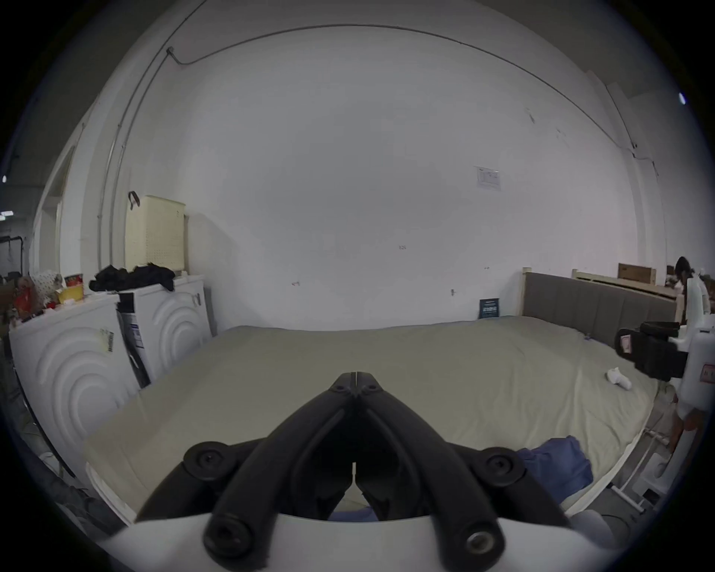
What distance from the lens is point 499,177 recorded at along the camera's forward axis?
1.179 m

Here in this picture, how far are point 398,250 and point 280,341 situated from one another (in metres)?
0.834

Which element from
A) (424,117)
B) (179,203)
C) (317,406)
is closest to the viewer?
(317,406)

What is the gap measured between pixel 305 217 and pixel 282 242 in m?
0.205

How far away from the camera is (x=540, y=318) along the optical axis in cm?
102.8

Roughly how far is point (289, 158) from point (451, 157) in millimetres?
1058

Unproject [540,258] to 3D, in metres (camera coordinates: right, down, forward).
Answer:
(1.462, -0.229, 1.264)

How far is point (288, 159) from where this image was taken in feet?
3.689

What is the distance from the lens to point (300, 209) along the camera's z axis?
1.175 m

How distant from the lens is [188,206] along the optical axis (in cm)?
112.6

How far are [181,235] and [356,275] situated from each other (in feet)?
3.948

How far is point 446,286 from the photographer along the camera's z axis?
4.150 feet

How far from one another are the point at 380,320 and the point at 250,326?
802mm

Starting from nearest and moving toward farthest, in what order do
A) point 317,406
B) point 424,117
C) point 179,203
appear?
point 317,406, point 179,203, point 424,117

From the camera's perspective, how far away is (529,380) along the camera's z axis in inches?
20.60

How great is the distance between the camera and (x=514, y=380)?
0.549 meters

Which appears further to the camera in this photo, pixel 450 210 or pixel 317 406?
pixel 450 210

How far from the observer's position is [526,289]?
1180 mm

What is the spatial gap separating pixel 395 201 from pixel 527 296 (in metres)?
1.123

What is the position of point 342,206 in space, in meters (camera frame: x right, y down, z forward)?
(-0.089, -0.470, 1.183)

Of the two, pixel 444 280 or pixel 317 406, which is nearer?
pixel 317 406

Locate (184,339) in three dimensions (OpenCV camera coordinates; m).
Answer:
(-0.921, 0.277, 0.851)
